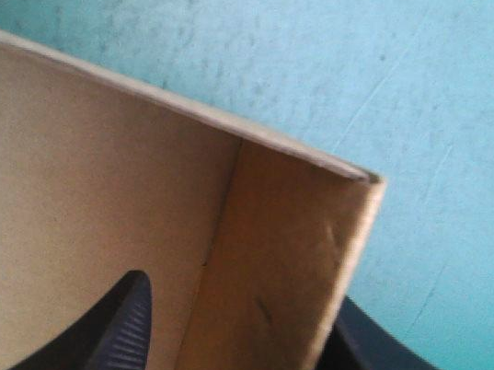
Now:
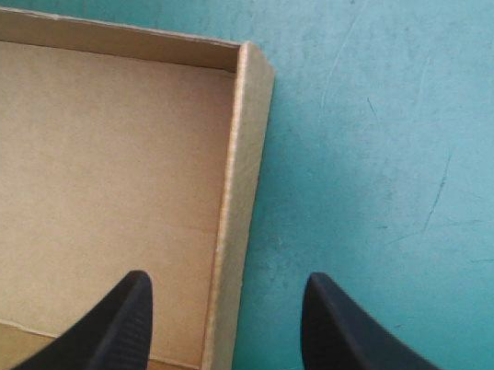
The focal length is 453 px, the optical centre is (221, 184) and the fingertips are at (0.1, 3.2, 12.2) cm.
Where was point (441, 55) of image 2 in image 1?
[462, 147]
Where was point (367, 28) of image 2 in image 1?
[392, 95]
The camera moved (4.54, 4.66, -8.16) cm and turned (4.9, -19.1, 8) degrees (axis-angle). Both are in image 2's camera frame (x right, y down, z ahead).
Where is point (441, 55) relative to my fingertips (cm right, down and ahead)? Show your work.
In image 1: (462, 147)
Lens distortion: small
Corrected for the turn = (462, 147) rotated by (-4.9, 19.1, -8) degrees = (697, 126)
Disparity in x = 697 - 441 = 256 px
Pixels from centre = 697 - 221 = 476 px
Depth = (focal length * move right - pixels from centre * move ahead) / disparity = (453 * 4.54 - 476 * (-8.16)) / 256 = (2056.62 - (-3884.16)) / 256 = 5940.78 / 256 = 23.2 cm
Right of the camera ~ 11.1 cm
Down from the camera ~ -6.5 cm
From the fingertips = (right, down, depth) - fingertips = (11.1, -6.5, 23.2) - (0.1, 3.2, 12.2) = (11.0, -9.7, 11.0) cm
Between the fingers? no
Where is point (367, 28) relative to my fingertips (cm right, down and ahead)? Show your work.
In image 1: (392, 95)
Lens distortion: small
Corrected for the turn = (392, 95) rotated by (-4.9, 19.1, -8) degrees = (577, 82)
Disparity in x = 577 - 367 = 210 px
Pixels from centre = 577 - 221 = 356 px
Depth = (focal length * move right - pixels from centre * move ahead) / disparity = (453 * 4.54 - 356 * (-8.16)) / 210 = (2056.62 - (-2904.96)) / 210 = 4961.58 / 210 = 23.6 cm
Right of the camera = (x - centre x) * depth / focal length = (367 - 221) * 23.6 / 453 = 7.6 cm
Down from the camera = (y - centre y) * depth / focal length = (28 - 184) * 23.6 / 453 = -8.1 cm
From the fingertips = (right, down, depth) - fingertips = (7.6, -8.1, 23.6) - (0.1, 3.2, 12.2) = (7.5, -11.3, 11.4) cm
Between the fingers? no
